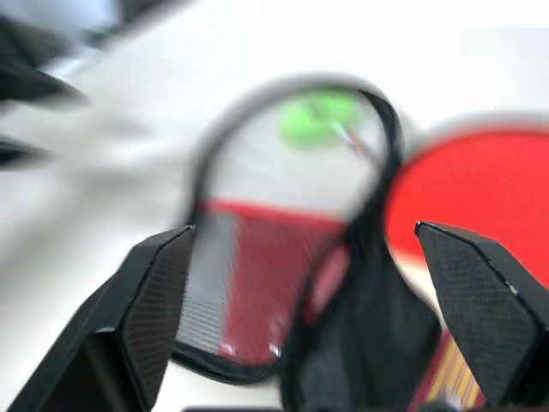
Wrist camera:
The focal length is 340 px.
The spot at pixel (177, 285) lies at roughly 9 centimetres from the camera.
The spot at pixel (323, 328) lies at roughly 19 centimetres from the camera.
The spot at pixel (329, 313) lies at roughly 19 centimetres from the camera.
